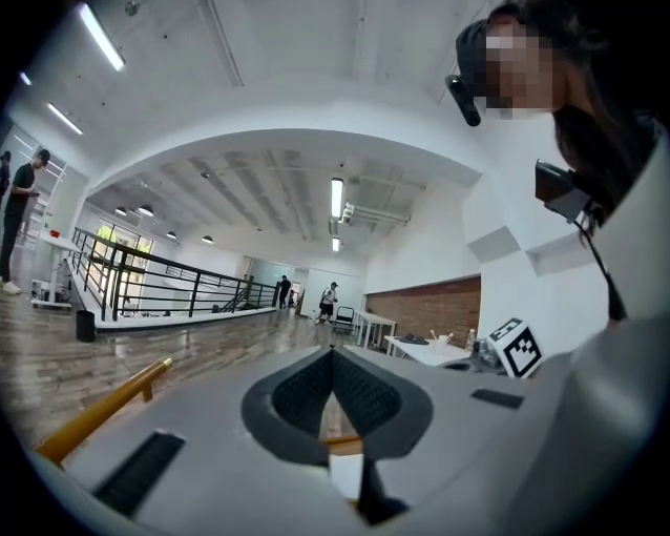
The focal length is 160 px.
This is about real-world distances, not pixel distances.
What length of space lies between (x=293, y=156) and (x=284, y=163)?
0.30 meters

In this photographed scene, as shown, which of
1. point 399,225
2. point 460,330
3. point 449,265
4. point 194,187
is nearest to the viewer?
point 460,330

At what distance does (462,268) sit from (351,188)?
2.59 m

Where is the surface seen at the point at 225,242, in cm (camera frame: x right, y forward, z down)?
(-458.2, 578.6, -107.9)

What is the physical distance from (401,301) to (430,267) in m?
1.21

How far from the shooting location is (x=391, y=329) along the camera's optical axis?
3.21 m

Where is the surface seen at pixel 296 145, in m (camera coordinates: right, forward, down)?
(-0.309, 1.080, -0.999)

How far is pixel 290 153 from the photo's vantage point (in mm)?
2600

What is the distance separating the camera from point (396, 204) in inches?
123.60

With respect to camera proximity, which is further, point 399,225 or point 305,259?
point 305,259

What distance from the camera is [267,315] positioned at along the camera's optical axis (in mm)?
4879

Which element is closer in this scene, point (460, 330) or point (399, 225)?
point (460, 330)

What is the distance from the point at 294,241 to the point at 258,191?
7.989 ft

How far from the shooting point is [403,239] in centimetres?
309.1

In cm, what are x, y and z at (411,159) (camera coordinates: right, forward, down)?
(59.4, 102.2, -84.6)

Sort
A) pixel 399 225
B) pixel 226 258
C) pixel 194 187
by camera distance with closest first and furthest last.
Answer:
1. pixel 399 225
2. pixel 194 187
3. pixel 226 258

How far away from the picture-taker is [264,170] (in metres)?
3.24

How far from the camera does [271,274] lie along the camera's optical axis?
631.7cm

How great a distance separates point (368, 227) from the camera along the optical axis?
4.36m

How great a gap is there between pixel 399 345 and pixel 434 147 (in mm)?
1559

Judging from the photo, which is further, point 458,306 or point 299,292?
point 299,292

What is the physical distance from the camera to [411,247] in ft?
8.85

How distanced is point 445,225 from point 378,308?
127.23 inches
